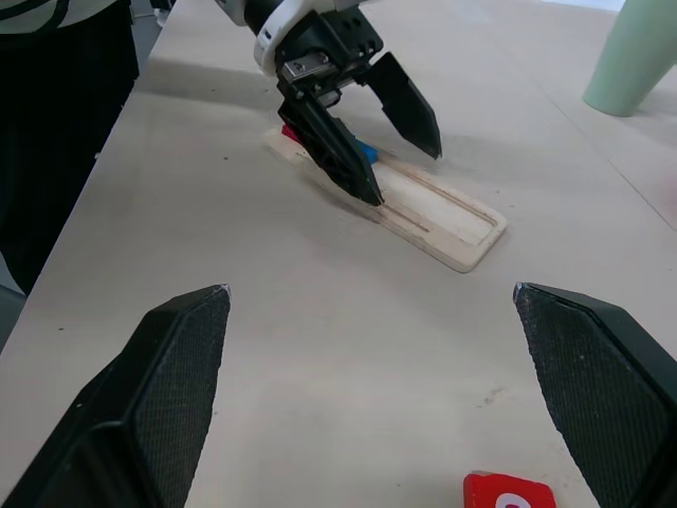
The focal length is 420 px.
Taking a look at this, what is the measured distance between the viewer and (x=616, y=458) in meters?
0.067

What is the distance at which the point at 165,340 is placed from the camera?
68 mm

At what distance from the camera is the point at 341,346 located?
0.181m

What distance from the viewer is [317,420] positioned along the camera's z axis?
0.158 m

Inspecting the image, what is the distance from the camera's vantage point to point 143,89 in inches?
12.94

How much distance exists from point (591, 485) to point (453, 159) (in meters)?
0.266

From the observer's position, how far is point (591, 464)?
0.240 ft

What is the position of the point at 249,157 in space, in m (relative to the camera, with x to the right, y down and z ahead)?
(-0.056, -0.064, 0.280)

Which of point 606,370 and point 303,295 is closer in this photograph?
point 606,370

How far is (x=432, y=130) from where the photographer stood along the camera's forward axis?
27.6cm

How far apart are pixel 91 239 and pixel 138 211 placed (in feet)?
0.094

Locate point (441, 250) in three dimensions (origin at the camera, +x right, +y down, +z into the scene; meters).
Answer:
(0.060, -0.002, 0.233)

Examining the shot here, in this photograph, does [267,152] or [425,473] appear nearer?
[425,473]

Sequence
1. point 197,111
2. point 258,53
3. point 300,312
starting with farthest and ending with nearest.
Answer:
point 197,111, point 258,53, point 300,312

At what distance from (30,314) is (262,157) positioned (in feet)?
0.527

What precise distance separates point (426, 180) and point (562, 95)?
240 mm

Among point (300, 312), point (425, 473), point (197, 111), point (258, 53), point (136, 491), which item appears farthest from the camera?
point (197, 111)

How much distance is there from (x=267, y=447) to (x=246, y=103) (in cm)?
26.6

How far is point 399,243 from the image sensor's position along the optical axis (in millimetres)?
235

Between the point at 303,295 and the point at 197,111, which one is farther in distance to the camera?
the point at 197,111

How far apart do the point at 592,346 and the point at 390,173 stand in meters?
0.225

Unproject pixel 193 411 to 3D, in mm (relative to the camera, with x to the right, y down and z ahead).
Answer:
(-26, 29, 76)

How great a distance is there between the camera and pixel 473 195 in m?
0.283
